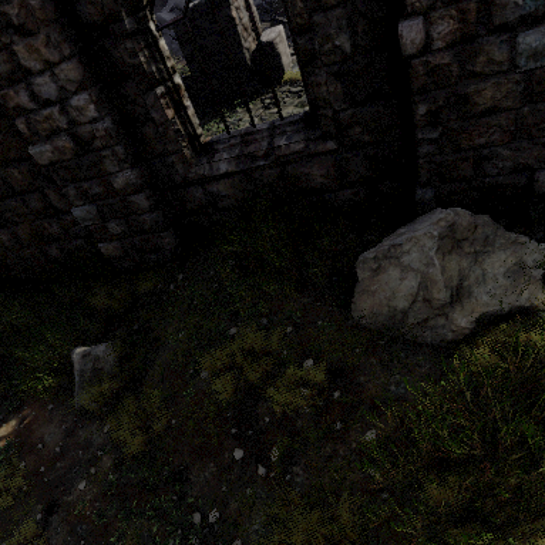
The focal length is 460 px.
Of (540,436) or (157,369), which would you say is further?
(157,369)

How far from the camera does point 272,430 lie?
4.30 meters

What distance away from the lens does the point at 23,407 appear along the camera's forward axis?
6168 millimetres

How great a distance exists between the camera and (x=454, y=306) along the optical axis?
436 cm

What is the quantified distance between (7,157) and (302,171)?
4.31 m

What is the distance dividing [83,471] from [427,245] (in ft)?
15.2

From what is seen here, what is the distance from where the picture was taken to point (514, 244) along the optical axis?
4.72m

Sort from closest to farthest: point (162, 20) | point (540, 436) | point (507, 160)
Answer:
point (540, 436), point (507, 160), point (162, 20)

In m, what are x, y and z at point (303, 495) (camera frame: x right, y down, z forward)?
(0.26, 1.88, 3.63)

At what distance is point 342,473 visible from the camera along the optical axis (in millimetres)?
3761

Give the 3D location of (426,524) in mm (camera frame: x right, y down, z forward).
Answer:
(1087, 1797, 3124)

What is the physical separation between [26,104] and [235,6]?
538 centimetres

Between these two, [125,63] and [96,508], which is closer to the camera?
[96,508]

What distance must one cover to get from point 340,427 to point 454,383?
1.04 m

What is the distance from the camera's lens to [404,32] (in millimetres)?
4408

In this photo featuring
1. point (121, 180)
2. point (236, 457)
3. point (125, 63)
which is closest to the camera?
point (236, 457)

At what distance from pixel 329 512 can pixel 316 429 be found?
2.30ft

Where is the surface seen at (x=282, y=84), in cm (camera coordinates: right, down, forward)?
(14, -378, 1017)

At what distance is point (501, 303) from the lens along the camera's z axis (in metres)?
4.31

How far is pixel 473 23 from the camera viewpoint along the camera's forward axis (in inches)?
170

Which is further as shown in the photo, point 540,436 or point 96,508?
point 96,508

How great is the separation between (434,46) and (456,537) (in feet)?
13.1

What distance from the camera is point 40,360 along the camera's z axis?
634cm
